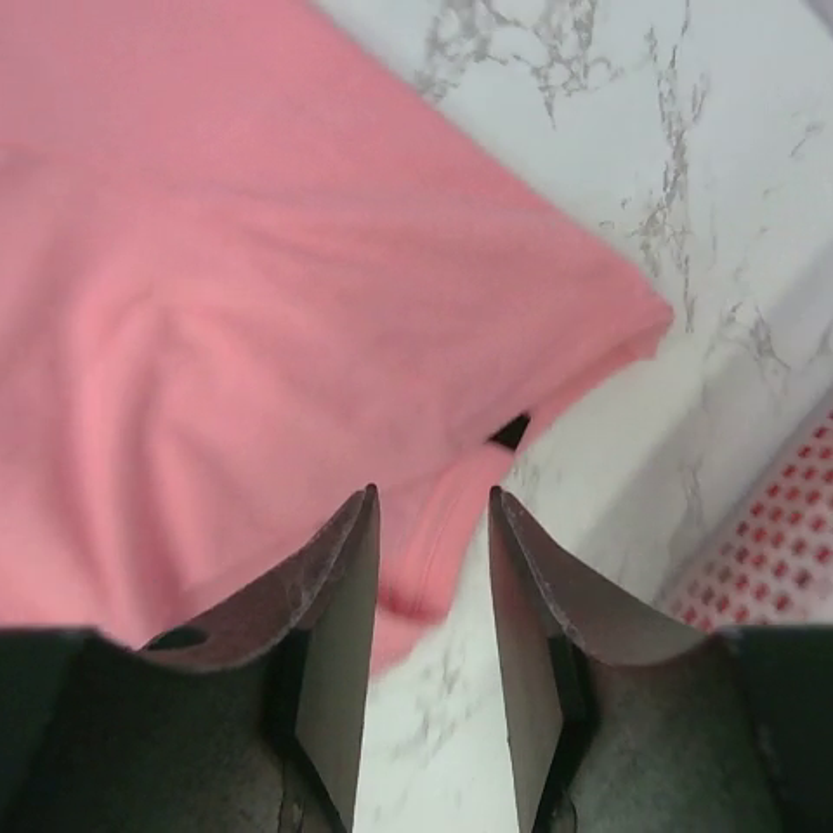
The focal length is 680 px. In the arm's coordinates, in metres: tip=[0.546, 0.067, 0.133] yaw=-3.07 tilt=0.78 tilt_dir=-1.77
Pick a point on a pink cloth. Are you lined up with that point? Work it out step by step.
Pink cloth: at (214, 287)
Going straight down, the gripper lands at: (357, 439)
Error right in the image ≈ -0.049 m
Error up in the image ≈ 0.056 m
Image right, in the arm's axes = (cos(yaw), sin(yaw)) = (cos(-3.07), sin(-3.07)) = (-0.997, -0.072)
Image up, in the arm's axes = (-sin(yaw), cos(yaw)) = (0.072, -0.997)
Move = error right × image right + error up × image up = -0.049 × (-0.997, -0.072) + 0.056 × (0.072, -0.997) = (0.053, -0.052) m
New position = tip + move = (0.546, 0.067) + (0.053, -0.052) = (0.599, 0.015) m
Length of the move = √(0.053² + (-0.052)²) = 0.074 m
Lined up (within 0.02 m)? 0.074 ≥ 0.02, so no
